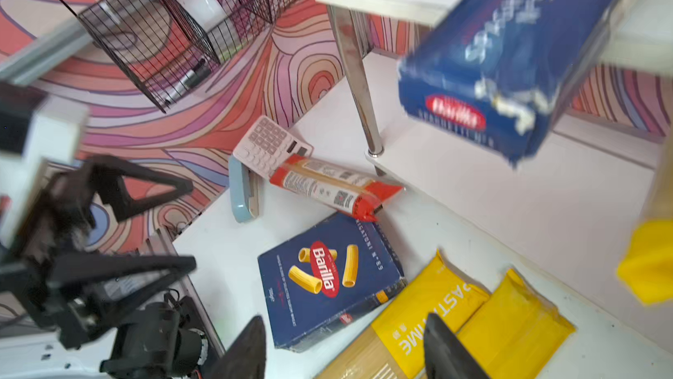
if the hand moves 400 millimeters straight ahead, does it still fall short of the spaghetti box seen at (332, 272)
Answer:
Nope
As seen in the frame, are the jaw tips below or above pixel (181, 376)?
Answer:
Above
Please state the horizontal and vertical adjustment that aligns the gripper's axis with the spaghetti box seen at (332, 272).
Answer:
1 centimeter left; 22 centimeters down
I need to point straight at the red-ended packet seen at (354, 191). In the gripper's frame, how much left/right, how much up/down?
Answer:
3 centimeters right; 15 centimeters down
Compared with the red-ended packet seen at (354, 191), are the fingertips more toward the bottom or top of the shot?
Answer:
Bottom
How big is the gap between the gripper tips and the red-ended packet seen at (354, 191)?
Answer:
37 centimeters
